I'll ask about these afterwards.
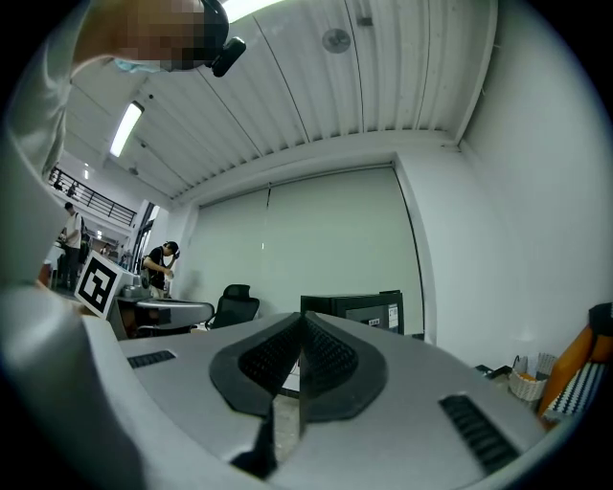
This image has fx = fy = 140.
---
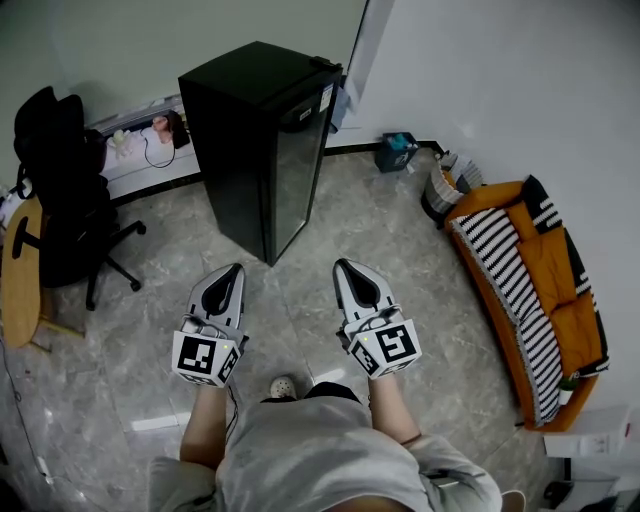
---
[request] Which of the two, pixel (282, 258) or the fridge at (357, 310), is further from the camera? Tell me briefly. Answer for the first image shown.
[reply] Pixel (282, 258) is deeper.
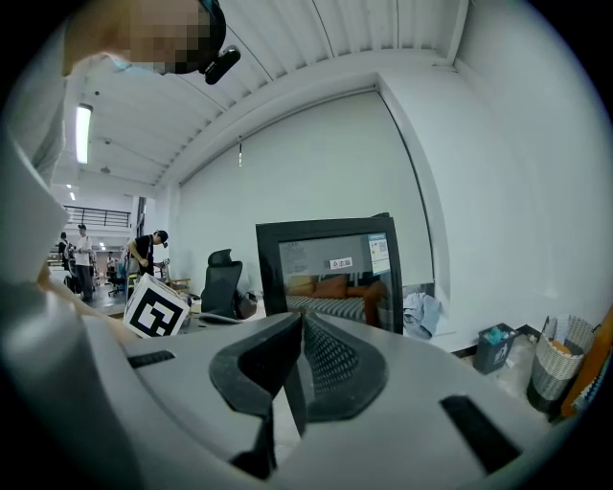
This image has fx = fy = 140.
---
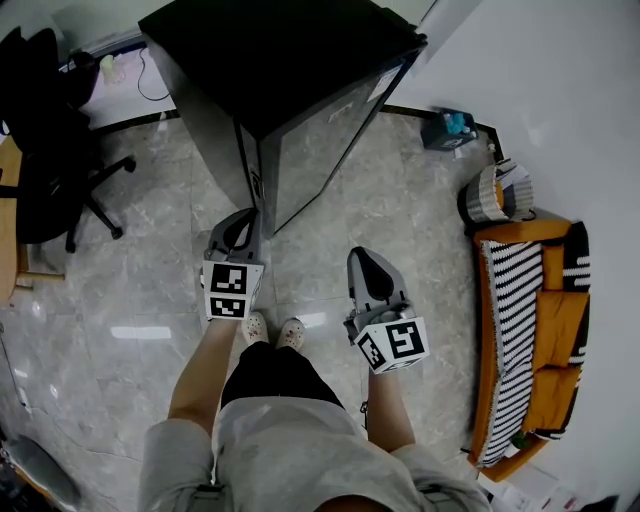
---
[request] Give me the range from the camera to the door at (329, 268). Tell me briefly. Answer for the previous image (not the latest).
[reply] It's 0.33 m away.
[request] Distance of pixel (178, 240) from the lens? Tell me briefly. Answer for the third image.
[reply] 2.11 m or so.
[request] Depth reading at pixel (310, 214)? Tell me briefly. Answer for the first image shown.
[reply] 1.75 m.
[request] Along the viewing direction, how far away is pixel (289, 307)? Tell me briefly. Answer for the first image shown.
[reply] Around 1.47 m.
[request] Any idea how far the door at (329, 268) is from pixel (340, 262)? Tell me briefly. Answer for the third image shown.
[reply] About 0.03 m.
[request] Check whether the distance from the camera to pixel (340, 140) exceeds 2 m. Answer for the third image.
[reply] Nope
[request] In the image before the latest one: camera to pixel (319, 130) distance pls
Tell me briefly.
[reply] It's 1.25 m away.
